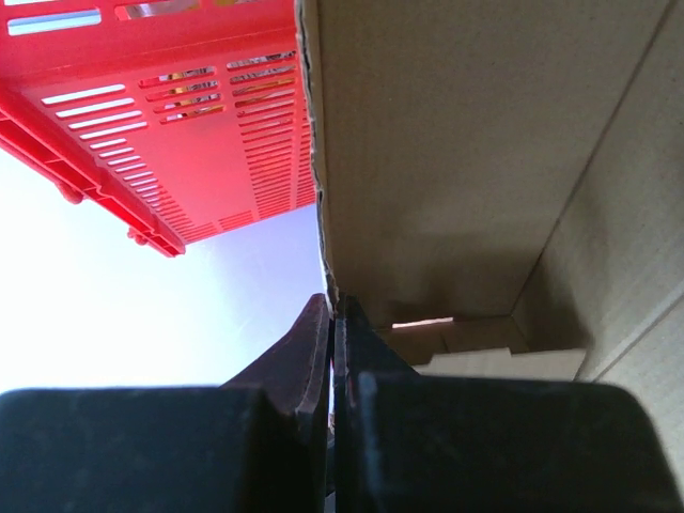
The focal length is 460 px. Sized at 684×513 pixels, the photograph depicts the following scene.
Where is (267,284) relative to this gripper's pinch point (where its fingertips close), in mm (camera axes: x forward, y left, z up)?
(576, 109, -28)

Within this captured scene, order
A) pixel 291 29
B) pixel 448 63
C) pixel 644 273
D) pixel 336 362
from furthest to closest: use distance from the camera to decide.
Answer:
1. pixel 291 29
2. pixel 644 273
3. pixel 448 63
4. pixel 336 362

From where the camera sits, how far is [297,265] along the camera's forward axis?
73.2cm

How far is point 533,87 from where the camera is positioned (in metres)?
0.124

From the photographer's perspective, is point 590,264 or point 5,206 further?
point 5,206

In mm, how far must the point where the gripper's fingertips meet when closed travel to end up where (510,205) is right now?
76

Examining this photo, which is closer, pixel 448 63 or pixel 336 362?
pixel 336 362

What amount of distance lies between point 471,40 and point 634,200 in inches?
2.69

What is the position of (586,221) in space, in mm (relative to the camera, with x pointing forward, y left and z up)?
(155, -82, 12)

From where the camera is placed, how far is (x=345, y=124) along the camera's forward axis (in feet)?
0.398

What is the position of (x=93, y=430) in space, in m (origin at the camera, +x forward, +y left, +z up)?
(0.032, 0.018, -0.012)

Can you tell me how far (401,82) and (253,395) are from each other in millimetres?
100

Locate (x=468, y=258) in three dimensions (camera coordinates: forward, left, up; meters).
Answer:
(0.176, -0.048, -0.001)

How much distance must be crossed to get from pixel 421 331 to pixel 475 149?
89 mm

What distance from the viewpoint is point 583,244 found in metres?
0.159

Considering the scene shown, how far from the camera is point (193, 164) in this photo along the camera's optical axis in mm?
372

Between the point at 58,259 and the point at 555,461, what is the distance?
0.784 m

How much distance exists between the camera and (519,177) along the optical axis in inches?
5.86

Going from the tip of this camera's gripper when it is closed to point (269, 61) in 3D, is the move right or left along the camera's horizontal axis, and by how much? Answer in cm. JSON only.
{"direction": "left", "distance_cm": 3.4}

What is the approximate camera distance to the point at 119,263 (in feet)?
2.269

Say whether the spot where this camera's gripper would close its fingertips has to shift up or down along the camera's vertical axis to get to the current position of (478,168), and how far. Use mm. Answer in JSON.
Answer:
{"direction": "up", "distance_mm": 45}

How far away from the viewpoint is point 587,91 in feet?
0.416

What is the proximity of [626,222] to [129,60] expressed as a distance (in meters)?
0.232

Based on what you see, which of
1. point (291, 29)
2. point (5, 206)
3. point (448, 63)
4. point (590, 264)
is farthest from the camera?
point (5, 206)

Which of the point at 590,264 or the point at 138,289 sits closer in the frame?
the point at 590,264

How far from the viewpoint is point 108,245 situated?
0.689m

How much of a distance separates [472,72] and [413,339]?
0.112 metres
